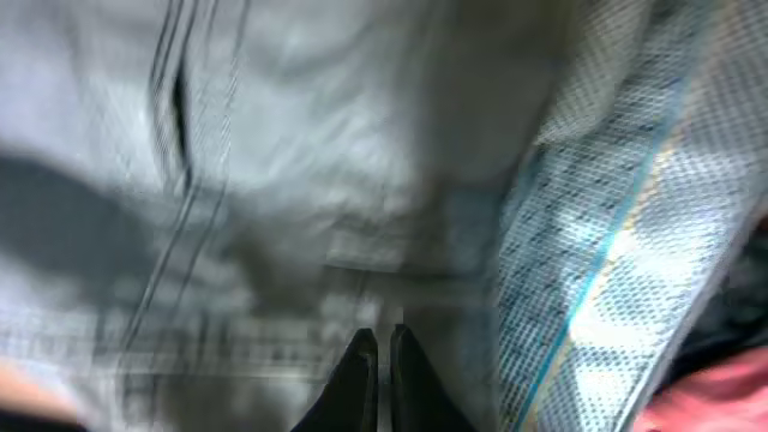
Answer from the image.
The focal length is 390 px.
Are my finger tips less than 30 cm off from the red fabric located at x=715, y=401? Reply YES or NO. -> YES
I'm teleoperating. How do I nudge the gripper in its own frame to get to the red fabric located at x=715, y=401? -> 14.0 cm to the right, 6.7 cm down, 4.4 cm forward
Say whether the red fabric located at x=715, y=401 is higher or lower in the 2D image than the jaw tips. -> lower
